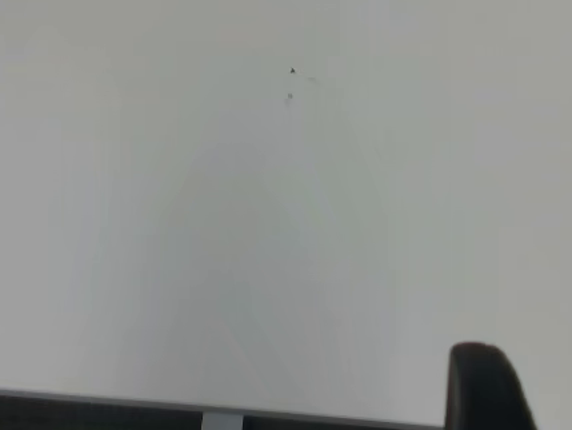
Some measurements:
Query: Please identify which of the point at (64, 299) and the point at (152, 28) is nearest the camera.
Result: Going with the point at (64, 299).
Query: Guess how far the point at (360, 226) is from the lens.
Result: Maybe 20.2 in.
Query: From where this photo was taken, how far away is the point at (36, 135)?
Result: 21.6 in or so.
Query: Depth estimate for the point at (464, 253), please.
Result: That's 19.8 in.
Query: From the camera, how far is the point at (402, 251)?
Result: It's roughly 19.9 in from the lens.
